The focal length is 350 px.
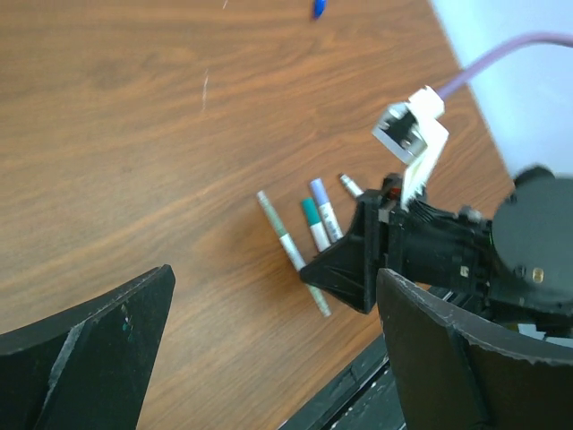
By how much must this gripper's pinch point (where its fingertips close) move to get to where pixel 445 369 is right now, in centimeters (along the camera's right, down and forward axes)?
(4.5, 1.2, -6.5)

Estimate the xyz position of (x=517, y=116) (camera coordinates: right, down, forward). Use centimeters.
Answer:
(43.7, -19.7, 66.9)

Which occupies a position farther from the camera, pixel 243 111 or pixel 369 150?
pixel 369 150

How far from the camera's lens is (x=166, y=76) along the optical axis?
1.140 feet

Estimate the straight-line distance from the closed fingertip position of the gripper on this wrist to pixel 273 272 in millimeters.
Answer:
218

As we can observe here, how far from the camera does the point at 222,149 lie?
0.362m

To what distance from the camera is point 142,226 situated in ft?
1.007

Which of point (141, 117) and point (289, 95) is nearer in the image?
point (141, 117)

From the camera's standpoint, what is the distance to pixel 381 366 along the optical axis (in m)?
0.416

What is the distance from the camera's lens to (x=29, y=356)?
6.6cm

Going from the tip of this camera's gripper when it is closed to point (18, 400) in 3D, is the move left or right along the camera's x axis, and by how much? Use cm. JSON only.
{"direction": "left", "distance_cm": 4.2}

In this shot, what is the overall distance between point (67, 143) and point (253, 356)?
0.824 feet

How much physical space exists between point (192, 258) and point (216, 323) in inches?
2.53

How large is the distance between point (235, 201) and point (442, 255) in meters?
0.204

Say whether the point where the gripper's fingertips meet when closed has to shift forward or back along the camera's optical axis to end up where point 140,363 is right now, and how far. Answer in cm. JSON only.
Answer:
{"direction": "back", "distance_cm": 3.3}

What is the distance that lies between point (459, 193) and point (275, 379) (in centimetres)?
41.9

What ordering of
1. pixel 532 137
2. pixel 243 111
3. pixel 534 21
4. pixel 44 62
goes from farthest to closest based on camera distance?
1. pixel 532 137
2. pixel 534 21
3. pixel 243 111
4. pixel 44 62

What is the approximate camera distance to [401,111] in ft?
0.783

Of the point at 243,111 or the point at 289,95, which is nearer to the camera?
the point at 243,111

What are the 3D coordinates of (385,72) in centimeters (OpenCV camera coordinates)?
(14.3, -22.3, 53.1)

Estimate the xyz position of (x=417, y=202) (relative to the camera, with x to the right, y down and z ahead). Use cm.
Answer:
(9.5, -1.2, 26.5)

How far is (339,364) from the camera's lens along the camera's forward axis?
0.383 metres

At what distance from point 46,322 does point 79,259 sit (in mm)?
219

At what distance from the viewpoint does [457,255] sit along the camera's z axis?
243 mm

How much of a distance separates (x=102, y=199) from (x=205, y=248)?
98 millimetres

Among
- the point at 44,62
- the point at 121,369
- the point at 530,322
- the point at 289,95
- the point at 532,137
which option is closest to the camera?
the point at 121,369

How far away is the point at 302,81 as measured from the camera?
0.439m
